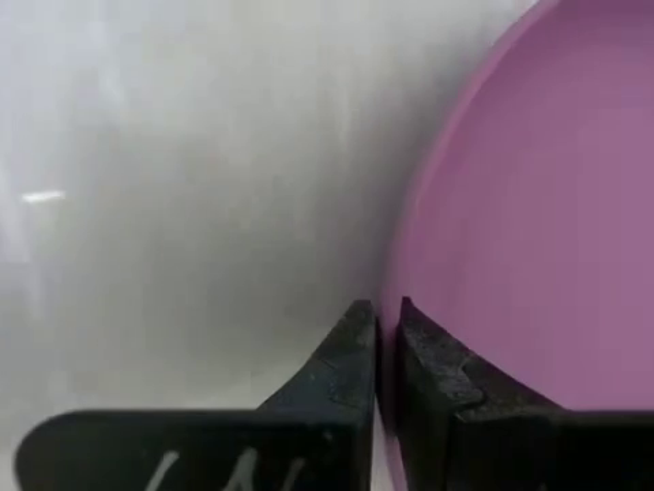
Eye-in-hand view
Quick one: depth of the point at (540, 94)?
12.3 cm

Tell me the distance between the camera and the point at (14, 101).
9.4 cm

Of the two, the point at (158, 72) and the point at (491, 400), which is closest to the camera?
the point at (491, 400)

